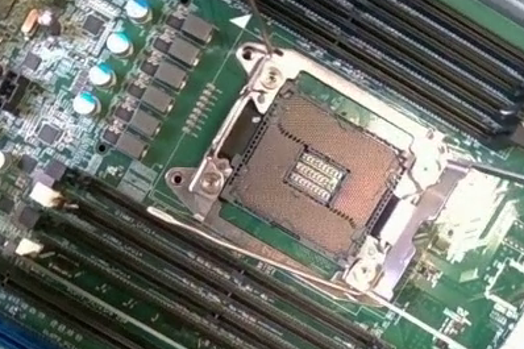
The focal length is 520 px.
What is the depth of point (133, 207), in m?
0.20
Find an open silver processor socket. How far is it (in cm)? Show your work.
Location: (314, 169)
Edge pixels: (355, 293), (436, 130)
Size in the image = √((436 - 355)² + (293 - 130)²) = 182 px
Real size ≈ 7.1 cm
Depth = focal length · real size / size in the image = 520 · 7.1 / 182 = 20.3 cm
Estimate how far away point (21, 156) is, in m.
0.21
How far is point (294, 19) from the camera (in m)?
0.20
